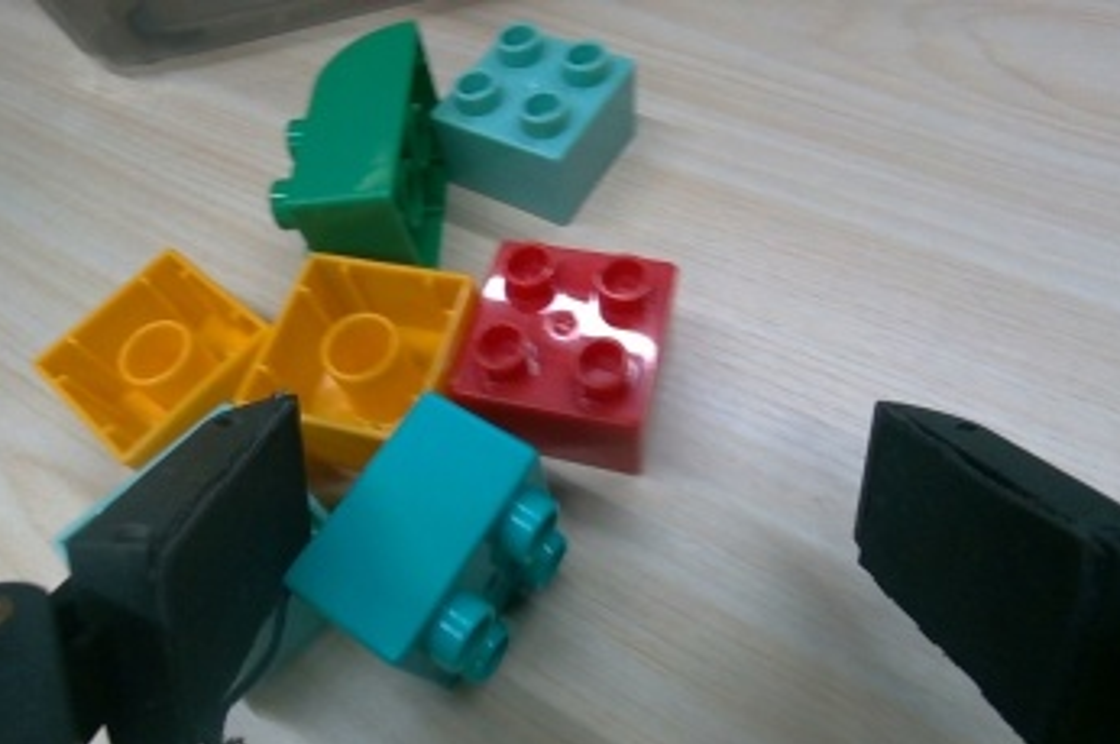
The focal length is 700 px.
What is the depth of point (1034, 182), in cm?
13.9
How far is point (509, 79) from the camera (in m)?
0.14
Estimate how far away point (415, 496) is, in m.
0.09
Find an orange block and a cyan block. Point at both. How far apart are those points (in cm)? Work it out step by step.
Orange block: at (147, 363), depth ≈ 12.4 cm
Cyan block: at (532, 118), depth ≈ 13.4 cm
Difference in the image plane ≈ 8.3 cm
Depth difference = 13.4 − 12.4 = 1.0 cm
Total distance = √(difference in the image plane² + depth difference²) = √(8.3² + 1.0²) = 8.4 cm
